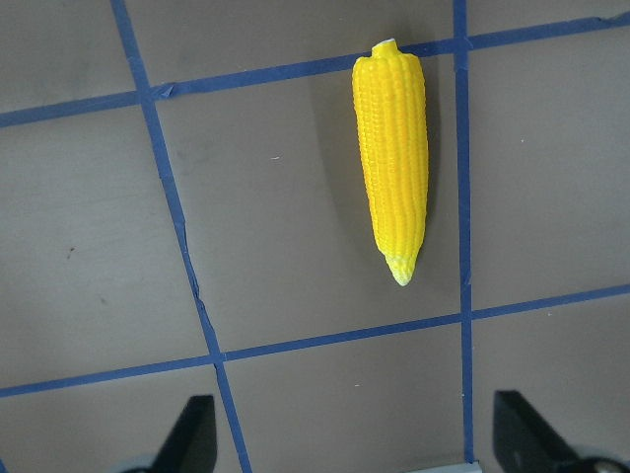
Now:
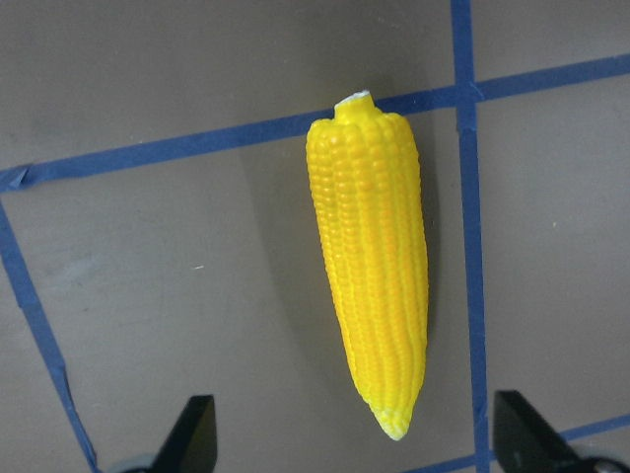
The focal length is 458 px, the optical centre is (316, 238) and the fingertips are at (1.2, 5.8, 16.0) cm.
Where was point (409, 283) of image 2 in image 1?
[415, 165]
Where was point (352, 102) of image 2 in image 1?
[383, 45]
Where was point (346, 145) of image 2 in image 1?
[378, 70]
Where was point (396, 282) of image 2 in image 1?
[406, 163]
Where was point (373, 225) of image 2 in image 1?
[393, 123]
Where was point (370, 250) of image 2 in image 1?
[390, 140]
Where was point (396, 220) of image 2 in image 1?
[408, 121]
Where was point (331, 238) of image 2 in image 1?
[366, 133]
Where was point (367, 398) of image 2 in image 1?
[384, 250]
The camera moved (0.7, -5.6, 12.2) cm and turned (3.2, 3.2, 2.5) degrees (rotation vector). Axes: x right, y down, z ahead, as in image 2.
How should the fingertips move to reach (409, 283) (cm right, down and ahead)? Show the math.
Same point in image 1: (415, 165)
Lens distortion: small
Without the rotation = (415, 165) rotated by (-3.2, -3.2, -2.5) degrees = (385, 188)
Shift in y = 188 - 283 = -95 px
Pixels from centre = 188 - 238 = -50 px
Depth = (focal length × move down - pixels from centre × move ahead) / shift = (458 × (-5.6) - (-50) × 12.2) / (-95) = (-2564.8 - (-610)) / (-95) = -1954.8 / (-95) = 20.6 cm
Right of the camera = (x - centre x) × depth / focal length = (409 - 316) × 20.6 / 458 = 4.2 cm
Down from the camera = (y - centre y) × depth / focal length = (283 - 238) × 20.6 / 458 = 2.0 cm
Offset = (right, down, depth) - fingertips = (4.2, 2.0, 20.6) - (1.2, 5.8, 16.0) = (3.0, -3.8, 4.6) cm
If I closed now, would that point be between the fingertips? no
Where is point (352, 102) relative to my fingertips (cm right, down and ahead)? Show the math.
Same point in image 1: (383, 45)
Lens distortion: small, but the parallax is too slight for a reliable depth
Depth by eye ≈ 19.3 cm
Right of the camera = (x - centre x) × depth / focal length = (352 - 316) × 19.3 / 458 = 1.5 cm
Down from the camera = (y - centre y) × depth / focal length = (102 - 238) × 19.3 / 458 = -5.7 cm
Offset = (right, down, depth) - fingertips = (1.5, -5.7, 19.3) - (1.2, 5.8, 16.0) = (0.3, -11.5, 3.3) cm
If I closed now, would that point be between the fingertips? no
